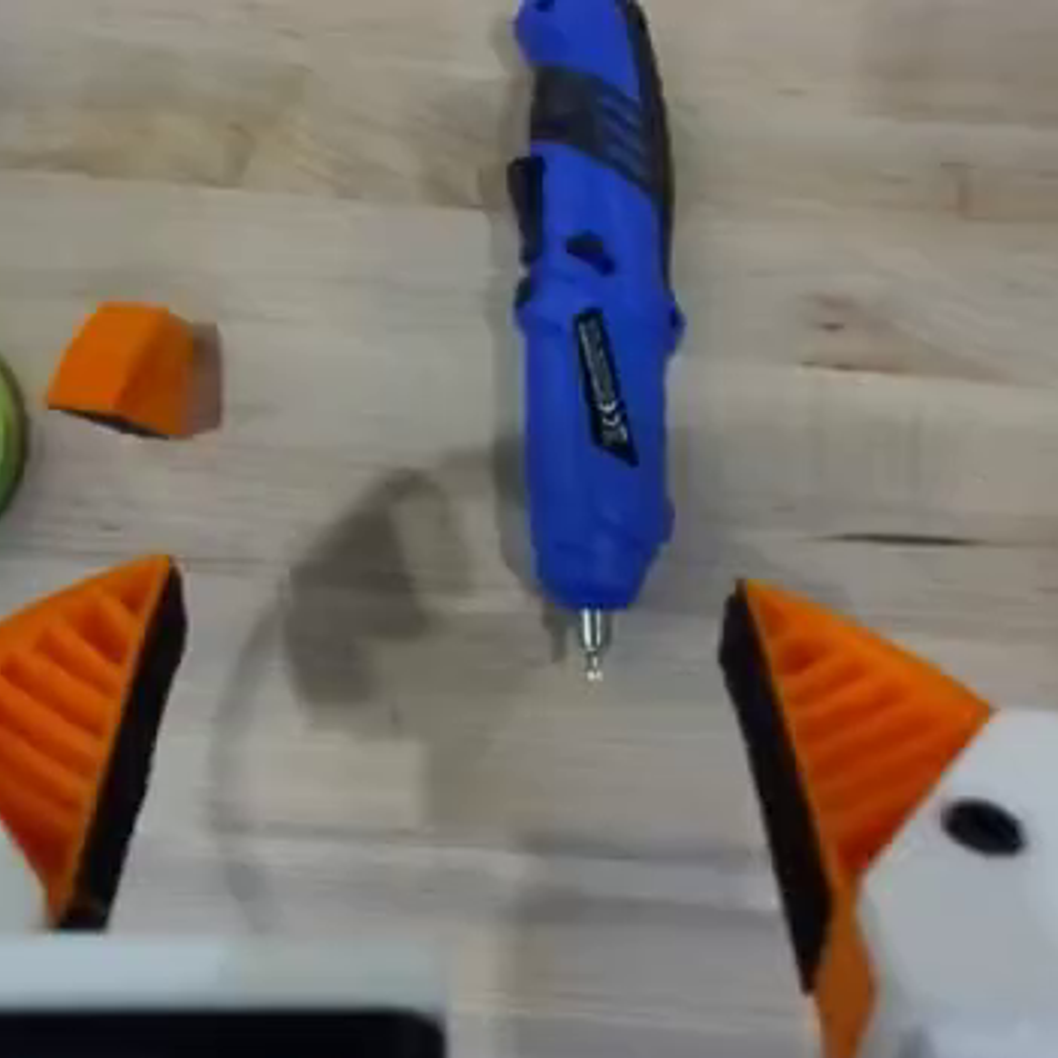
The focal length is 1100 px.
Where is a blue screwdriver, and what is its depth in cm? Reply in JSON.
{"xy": [601, 321], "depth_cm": 34.8}
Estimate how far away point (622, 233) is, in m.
0.351
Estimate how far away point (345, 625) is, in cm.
38.9
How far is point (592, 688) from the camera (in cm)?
39.0
